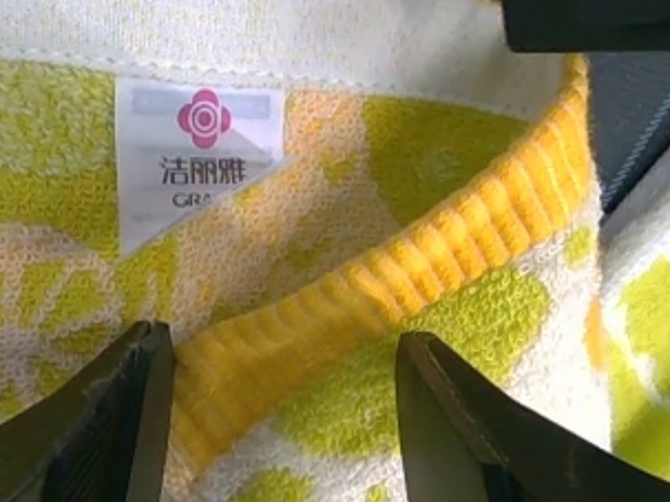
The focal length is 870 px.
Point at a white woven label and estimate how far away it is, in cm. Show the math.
Pixel: (200, 160)
Opposite edges: (118, 166), (268, 173)
Size in the image = sqrt((268 - 118)^2 + (173 - 166)^2) = 150 px
Real size ≈ 2.7 cm
Distance = focal length * real size / size in the image = 870 * 2.7 / 150 = 15.7 cm
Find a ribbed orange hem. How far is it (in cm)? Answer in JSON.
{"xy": [388, 270], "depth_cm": 14.6}
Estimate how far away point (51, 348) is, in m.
0.142
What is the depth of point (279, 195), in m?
0.154
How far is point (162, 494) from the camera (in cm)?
15.6
